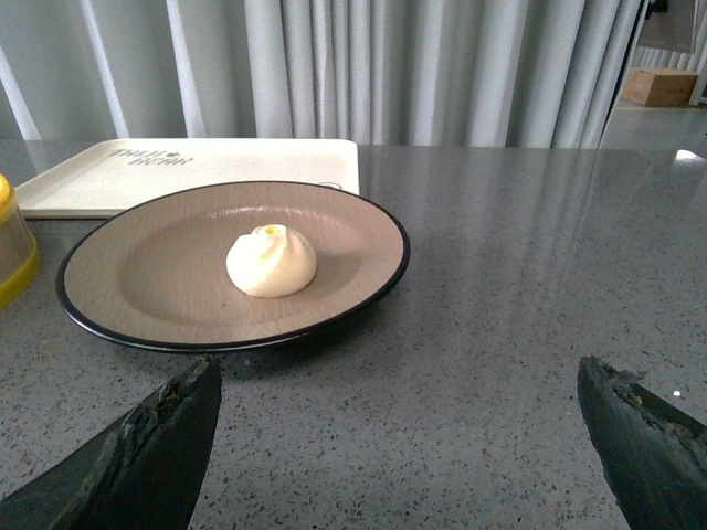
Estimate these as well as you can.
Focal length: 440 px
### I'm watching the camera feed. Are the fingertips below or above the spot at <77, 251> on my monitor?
Below

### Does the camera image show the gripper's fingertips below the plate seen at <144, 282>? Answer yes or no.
Yes

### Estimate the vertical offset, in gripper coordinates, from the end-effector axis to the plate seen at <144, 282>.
Down by 8.3cm

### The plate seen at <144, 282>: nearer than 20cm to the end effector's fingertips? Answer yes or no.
No

